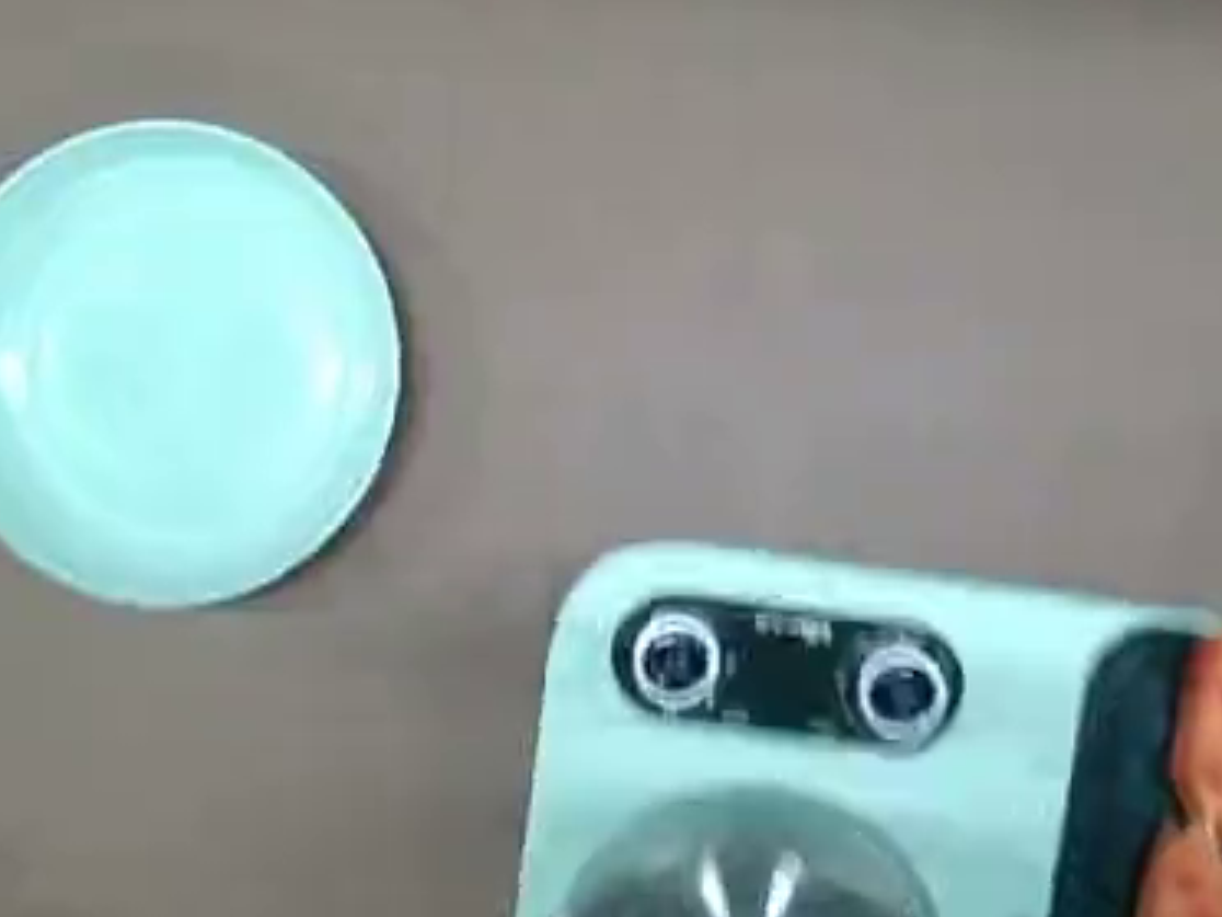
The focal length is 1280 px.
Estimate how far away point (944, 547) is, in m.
0.535
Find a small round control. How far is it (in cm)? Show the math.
Pixel: (678, 658)
Edges: (676, 612), (676, 711)
Apparent span = 711 - 612 = 99 px
Physical span ≈ 3.7 cm
Distance from the camera = focal length · physical span / apparent span = 1280 · 3.7 / 99 = 47.8 cm
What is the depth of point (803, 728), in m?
0.479
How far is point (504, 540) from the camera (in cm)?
54.2
